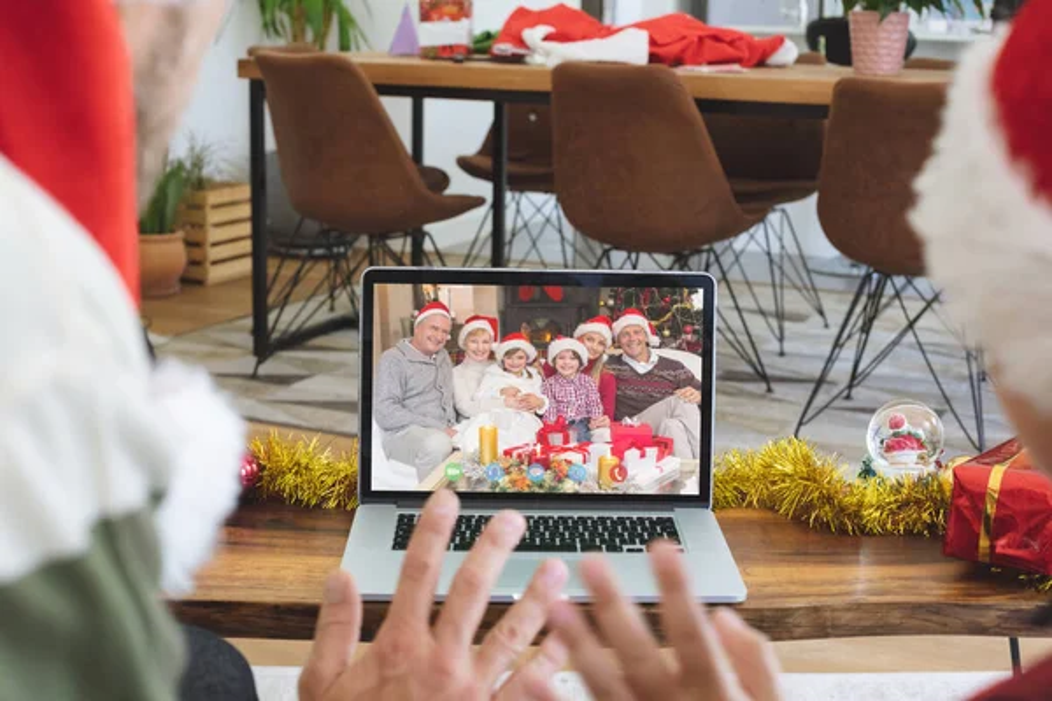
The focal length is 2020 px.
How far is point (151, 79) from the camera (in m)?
1.44
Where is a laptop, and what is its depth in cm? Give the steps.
Location: (542, 444)
Opposite edges: (360, 398), (710, 458)
Span in pixels = √((710 − 360)² + (458 − 398)²) = 355 px
Actual span ≈ 39.6 cm
Distance = focal length × actual span / span in pixels = 2020 × 39.6 / 355 = 225.3 cm
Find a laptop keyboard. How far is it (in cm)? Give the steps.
Location: (556, 531)
Opposite edges: (395, 531), (675, 531)
Span in pixels = 675 − 395 = 280 px
Actual span ≈ 30.3 cm
Distance = focal length × actual span / span in pixels = 2020 × 30.3 / 280 = 218.6 cm
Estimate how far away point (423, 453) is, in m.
2.24
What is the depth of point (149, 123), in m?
1.44
